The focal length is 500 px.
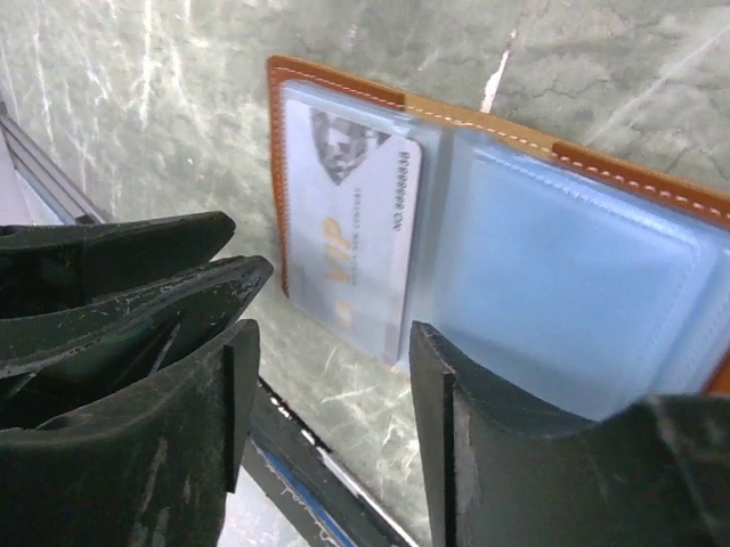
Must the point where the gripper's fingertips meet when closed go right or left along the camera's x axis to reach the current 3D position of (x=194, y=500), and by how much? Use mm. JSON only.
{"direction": "left", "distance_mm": 23}

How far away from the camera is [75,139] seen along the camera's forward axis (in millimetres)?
364

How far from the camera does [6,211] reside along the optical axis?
0.556 metres

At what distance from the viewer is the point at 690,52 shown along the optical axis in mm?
92

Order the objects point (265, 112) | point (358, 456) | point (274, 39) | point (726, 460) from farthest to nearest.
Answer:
point (358, 456) → point (265, 112) → point (274, 39) → point (726, 460)

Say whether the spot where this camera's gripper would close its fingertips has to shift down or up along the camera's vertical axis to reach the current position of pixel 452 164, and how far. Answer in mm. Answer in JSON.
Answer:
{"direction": "up", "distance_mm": 46}

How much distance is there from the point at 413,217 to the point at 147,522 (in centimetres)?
10.0

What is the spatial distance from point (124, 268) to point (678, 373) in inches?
6.87

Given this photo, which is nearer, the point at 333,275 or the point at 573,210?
the point at 573,210

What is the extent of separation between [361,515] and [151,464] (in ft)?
0.755

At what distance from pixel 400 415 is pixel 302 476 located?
136 millimetres

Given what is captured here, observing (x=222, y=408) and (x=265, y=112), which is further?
(x=265, y=112)

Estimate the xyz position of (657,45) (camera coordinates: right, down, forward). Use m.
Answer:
(0.056, -0.044, 0.095)

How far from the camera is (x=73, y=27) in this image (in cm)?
28.4

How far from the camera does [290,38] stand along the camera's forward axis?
6.41 inches

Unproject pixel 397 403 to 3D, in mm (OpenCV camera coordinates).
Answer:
(13, 54, 207)

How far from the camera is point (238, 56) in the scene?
18.6 centimetres

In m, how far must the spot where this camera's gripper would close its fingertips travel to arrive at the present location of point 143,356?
0.067

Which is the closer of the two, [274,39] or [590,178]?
[590,178]

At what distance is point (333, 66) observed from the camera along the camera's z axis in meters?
0.155

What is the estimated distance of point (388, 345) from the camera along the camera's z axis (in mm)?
178

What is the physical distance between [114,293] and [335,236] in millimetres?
88

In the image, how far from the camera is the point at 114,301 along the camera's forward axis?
0.152m

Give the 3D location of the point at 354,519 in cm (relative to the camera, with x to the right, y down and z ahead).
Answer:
(-0.6, 14.1, 28.3)

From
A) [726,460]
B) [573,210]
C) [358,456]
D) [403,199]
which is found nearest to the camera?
[726,460]

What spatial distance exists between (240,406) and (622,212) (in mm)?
101

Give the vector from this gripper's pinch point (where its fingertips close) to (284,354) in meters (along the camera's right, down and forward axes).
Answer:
(-0.034, 0.025, 0.114)
